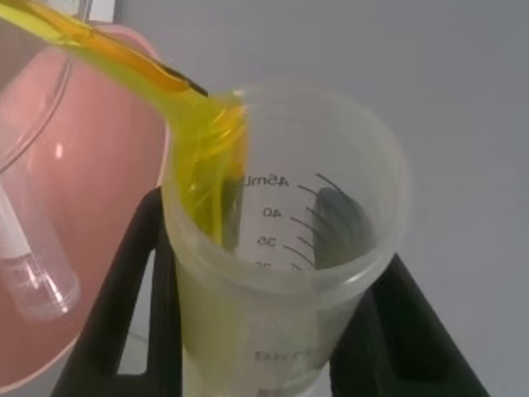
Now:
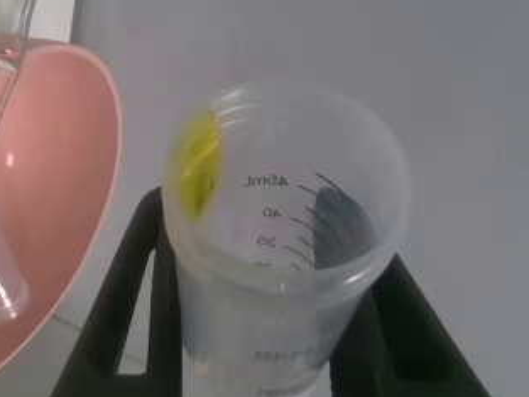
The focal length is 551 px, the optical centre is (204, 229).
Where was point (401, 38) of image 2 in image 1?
[461, 11]
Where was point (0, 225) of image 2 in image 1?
[50, 219]
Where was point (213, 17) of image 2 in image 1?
[260, 1]
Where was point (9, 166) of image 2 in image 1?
[58, 157]
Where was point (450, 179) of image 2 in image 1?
[516, 160]
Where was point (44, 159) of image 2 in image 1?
[93, 151]
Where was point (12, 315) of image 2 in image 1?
[64, 309]
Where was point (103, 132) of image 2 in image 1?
[153, 121]
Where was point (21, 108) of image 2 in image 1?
[69, 98]
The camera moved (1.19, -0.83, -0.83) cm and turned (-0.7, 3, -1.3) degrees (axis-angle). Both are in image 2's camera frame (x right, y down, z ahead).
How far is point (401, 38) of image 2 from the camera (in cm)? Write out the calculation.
In image 1: (461, 11)
Lens distortion: small
Corrected for the turn = (461, 11) rotated by (0.7, -3, 1.3) degrees = (433, 14)
Parallax in x = 433 − 401 = 32 px
Pixels from centre = 433 − 204 = 229 px
Depth = (focal length × move right − pixels from centre × move ahead) / parallax = (551 × 1.19 − 229 × (-0.83)) / 32 = (655.69 − (-190.07)) / 32 = 845.76 / 32 = 26.4 cm
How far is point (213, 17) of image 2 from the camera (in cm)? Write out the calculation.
In image 1: (260, 1)
Lens distortion: small
Corrected for the turn = (260, 1) rotated by (0.7, -3, 1.3) degrees = (236, -5)
Parallax in x = 236 − 213 = 23 px
Pixels from centre = 236 − 204 = 32 px
Depth = (focal length × move right − pixels from centre × move ahead) / parallax = (551 × 1.19 − 32 × (-0.83)) / 23 = (655.69 − (-26.56)) / 23 = 682.25 / 23 = 29.7 cm
